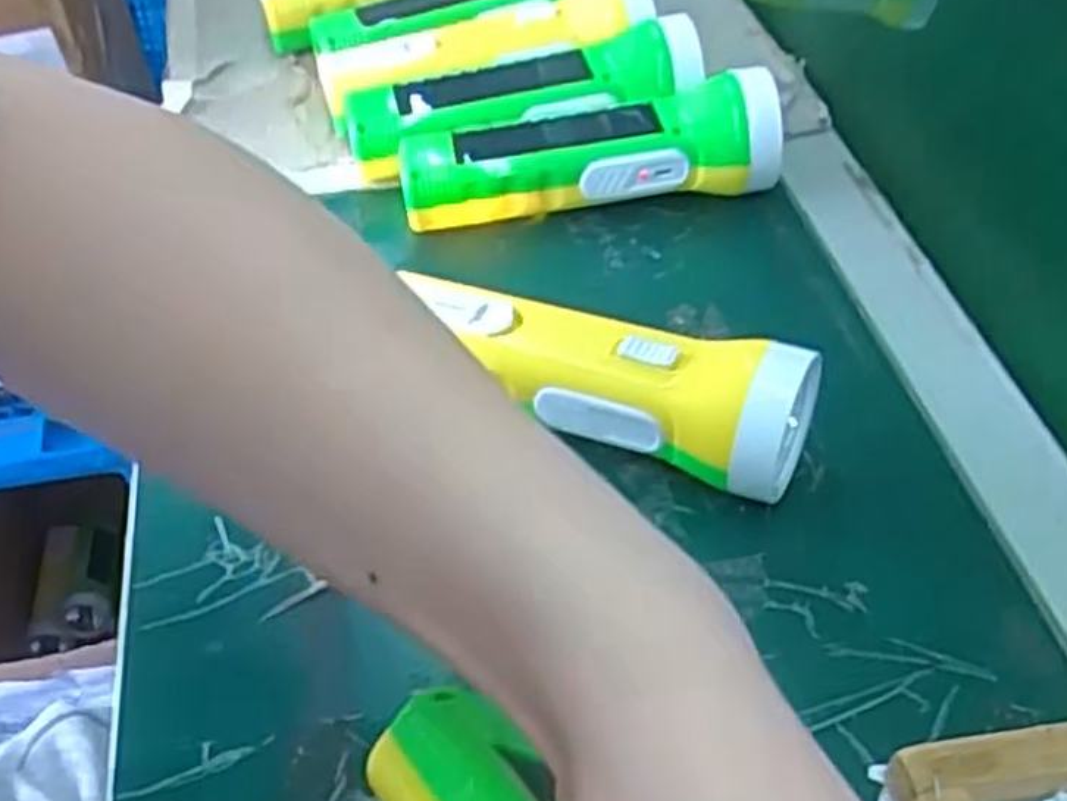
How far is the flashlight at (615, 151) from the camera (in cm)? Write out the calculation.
Edge pixels: (401, 190), (784, 126)
True size ≈ 17.7 cm
Size in pixels = √((784 - 401)² + (190 - 126)²) = 388 px
Focal length ≈ 1050 px
Depth = focal length · true size / size in pixels = 1050 · 17.7 / 388 = 47.9 cm
